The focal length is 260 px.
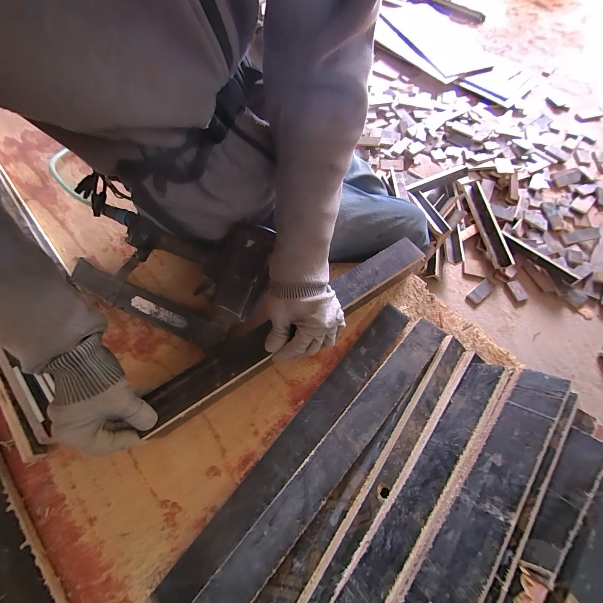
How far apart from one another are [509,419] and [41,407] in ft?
2.087

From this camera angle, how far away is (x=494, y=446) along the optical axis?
1.017 ft

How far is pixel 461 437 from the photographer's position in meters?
0.329

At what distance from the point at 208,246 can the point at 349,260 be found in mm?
256

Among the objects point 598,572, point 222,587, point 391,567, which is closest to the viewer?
point 391,567

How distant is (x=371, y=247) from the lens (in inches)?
19.61

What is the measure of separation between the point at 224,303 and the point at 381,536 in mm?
349

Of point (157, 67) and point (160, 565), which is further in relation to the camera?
point (160, 565)

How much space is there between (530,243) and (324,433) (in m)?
1.502

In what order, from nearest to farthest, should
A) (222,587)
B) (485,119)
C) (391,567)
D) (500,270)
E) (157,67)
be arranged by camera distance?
(157,67), (391,567), (222,587), (500,270), (485,119)

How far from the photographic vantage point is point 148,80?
196 mm

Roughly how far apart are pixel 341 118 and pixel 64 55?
238mm

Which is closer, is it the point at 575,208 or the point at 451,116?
the point at 575,208

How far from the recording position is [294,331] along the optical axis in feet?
1.225

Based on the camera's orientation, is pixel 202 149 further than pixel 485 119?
No

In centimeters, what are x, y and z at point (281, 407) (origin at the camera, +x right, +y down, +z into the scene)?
(-3.2, 16.6, 41.1)

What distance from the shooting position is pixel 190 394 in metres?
0.359

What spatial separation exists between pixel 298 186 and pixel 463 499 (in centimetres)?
39.9

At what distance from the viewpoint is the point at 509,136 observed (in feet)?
5.008

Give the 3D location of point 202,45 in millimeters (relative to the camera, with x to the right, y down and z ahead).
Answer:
(-76, -195, 201)

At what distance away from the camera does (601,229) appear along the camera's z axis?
3.910 ft

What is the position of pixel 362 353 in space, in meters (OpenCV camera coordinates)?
(0.103, 0.087, 0.441)

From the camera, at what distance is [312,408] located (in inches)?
15.73
